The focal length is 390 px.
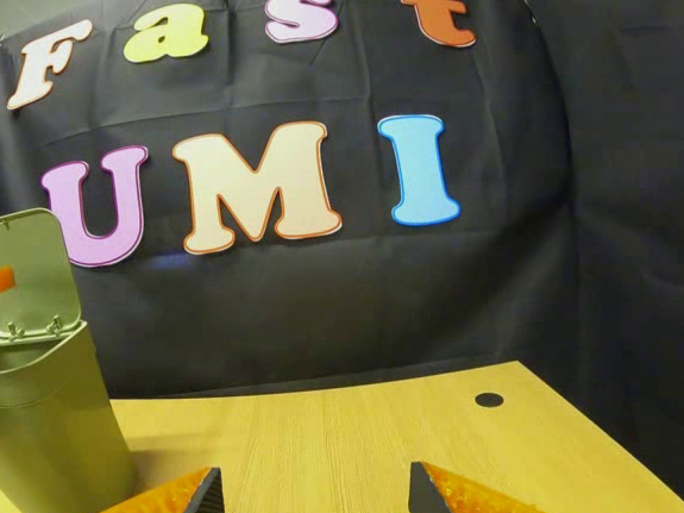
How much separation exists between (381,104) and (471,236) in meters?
0.404

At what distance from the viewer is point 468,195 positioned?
88.4 centimetres

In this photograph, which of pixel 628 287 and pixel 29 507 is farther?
pixel 628 287

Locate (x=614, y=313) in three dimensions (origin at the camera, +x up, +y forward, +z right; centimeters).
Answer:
(-11.4, 78.3, 67.3)

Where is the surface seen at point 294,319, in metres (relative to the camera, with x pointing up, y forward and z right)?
(-0.155, 0.846, -0.103)

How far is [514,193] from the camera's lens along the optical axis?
889 millimetres

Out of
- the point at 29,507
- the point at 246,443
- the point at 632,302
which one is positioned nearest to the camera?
the point at 29,507

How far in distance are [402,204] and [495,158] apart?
0.282 m

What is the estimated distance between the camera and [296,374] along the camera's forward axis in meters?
0.852

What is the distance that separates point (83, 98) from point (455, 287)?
1070 mm

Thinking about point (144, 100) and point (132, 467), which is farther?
point (144, 100)

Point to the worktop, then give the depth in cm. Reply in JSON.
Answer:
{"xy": [317, 437], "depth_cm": 57.9}

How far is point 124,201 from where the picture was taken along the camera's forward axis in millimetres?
793

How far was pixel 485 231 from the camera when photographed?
0.887 metres

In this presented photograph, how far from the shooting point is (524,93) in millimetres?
875

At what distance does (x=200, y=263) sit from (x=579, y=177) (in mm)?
961

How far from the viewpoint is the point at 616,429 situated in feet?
2.385

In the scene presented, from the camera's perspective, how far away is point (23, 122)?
2.334 feet
